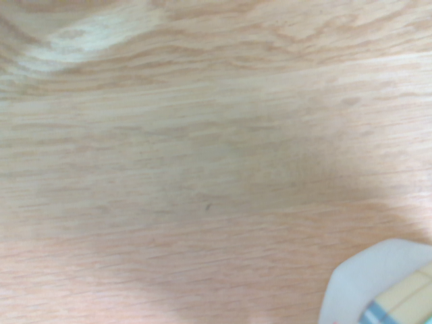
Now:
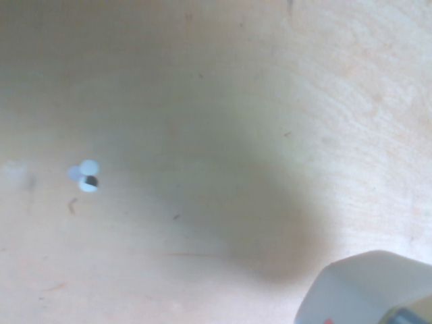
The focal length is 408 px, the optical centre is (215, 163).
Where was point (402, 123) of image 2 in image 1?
out of view
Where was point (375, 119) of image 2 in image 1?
out of view
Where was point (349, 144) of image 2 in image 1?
out of view
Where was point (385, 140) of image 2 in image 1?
out of view
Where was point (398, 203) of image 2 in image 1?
out of view
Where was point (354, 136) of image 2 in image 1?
out of view
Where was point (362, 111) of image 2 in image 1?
out of view
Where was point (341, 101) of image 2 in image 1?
out of view
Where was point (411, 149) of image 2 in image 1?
out of view
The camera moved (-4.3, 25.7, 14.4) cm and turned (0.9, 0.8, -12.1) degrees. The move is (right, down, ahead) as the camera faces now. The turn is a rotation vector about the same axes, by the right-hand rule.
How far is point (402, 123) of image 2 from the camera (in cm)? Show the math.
Match in image 1: out of view, so can't triangulate
Depth by eye ≈ 16.7 cm
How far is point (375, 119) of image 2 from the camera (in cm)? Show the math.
Match in image 1: out of view, so can't triangulate
Depth by eye ≈ 16.4 cm
